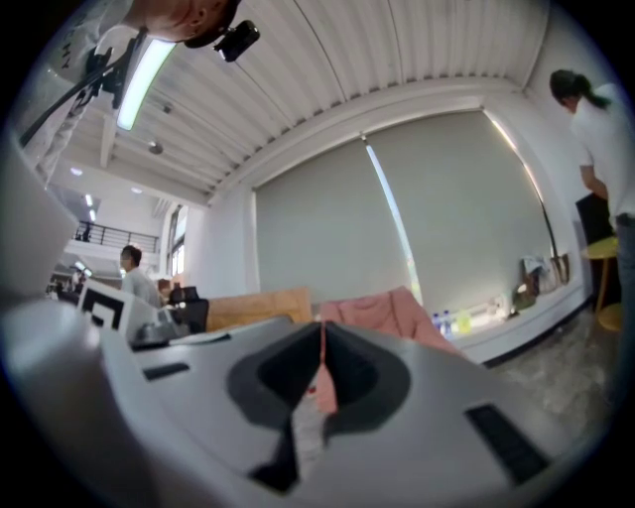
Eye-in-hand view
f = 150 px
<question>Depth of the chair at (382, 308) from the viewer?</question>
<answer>I'd estimate 87.6 centimetres.</answer>
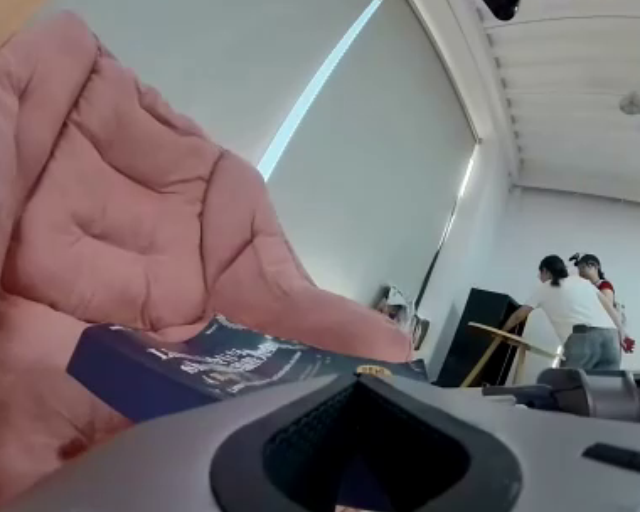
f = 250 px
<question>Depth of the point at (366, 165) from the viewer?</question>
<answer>I'd estimate 127.6 centimetres.</answer>
